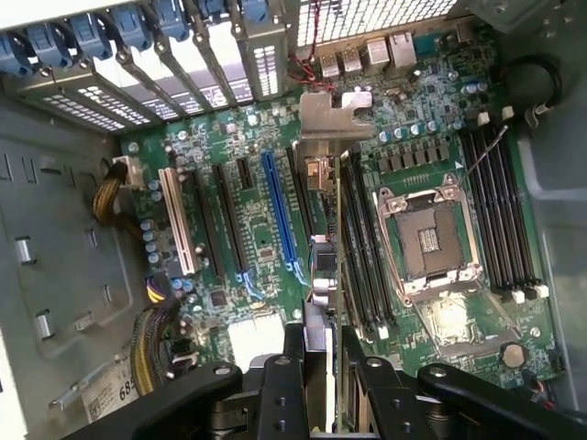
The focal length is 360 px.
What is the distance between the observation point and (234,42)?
0.192 meters

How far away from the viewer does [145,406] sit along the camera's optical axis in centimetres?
8.3

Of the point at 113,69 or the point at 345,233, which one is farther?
the point at 345,233

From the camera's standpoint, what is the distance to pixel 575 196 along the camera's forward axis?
0.840 ft

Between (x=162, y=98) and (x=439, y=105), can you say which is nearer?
(x=162, y=98)

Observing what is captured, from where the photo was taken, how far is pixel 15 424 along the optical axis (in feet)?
0.505

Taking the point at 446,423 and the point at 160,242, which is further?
the point at 160,242

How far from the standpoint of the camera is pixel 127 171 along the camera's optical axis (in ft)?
0.886

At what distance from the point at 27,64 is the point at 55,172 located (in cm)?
6.2

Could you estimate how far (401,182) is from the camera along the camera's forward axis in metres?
0.299

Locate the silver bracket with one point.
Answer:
(334, 119)

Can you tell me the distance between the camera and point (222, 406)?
9.3 cm

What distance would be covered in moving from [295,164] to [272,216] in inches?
1.83

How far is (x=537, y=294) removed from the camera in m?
0.289

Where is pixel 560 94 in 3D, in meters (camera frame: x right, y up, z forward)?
(0.188, 0.091, 0.250)

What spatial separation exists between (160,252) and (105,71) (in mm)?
150

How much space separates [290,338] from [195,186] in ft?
0.623

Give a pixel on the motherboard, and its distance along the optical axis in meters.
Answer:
[257,229], 0.299 meters

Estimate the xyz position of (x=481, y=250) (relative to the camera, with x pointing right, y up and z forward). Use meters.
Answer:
(0.160, -0.022, 0.303)
